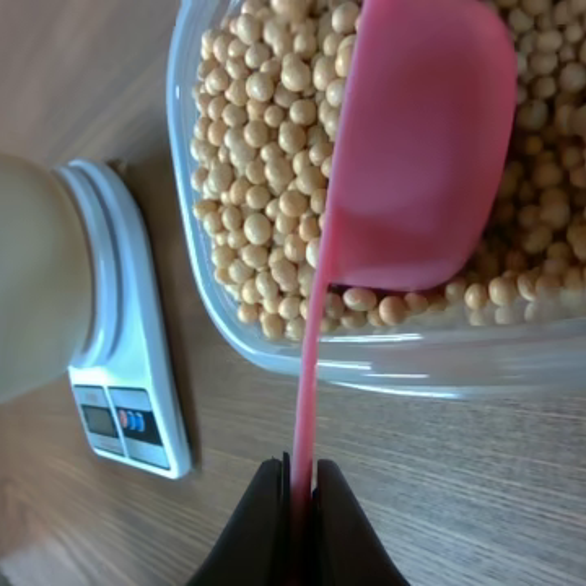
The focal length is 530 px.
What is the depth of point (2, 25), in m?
0.534
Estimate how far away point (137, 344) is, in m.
0.326
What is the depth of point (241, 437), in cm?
29.1
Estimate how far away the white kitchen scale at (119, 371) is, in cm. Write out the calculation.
Actual size ≈ 21.4 cm
Opposite edges: (79, 159), (140, 467)
Size in pixels = √((140 - 79)² + (467 - 159)²) = 314 px
Depth = focal length × actual size / size in pixels = 530 × 21.4 / 314 = 36.1 cm
